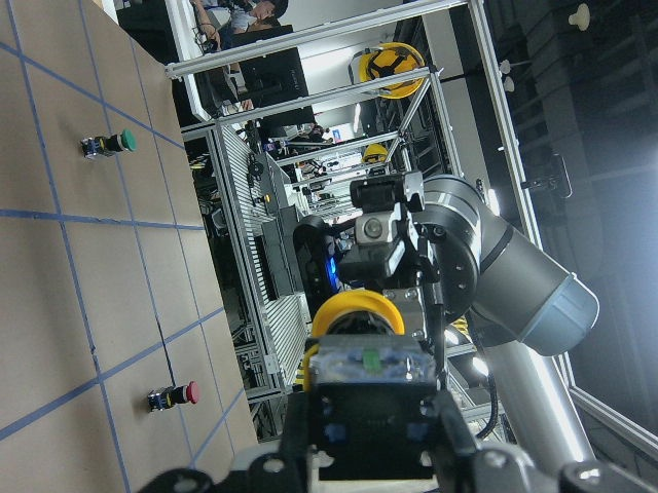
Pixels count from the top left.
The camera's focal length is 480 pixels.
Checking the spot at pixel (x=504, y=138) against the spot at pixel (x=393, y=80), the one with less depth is the spot at pixel (x=504, y=138).
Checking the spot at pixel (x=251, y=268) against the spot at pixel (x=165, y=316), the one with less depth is the spot at pixel (x=165, y=316).
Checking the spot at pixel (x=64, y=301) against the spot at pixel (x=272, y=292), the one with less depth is the spot at pixel (x=64, y=301).
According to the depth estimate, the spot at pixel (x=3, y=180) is fifty-eight centimetres from the camera.
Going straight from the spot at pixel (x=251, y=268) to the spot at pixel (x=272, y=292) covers twenty-two centimetres.
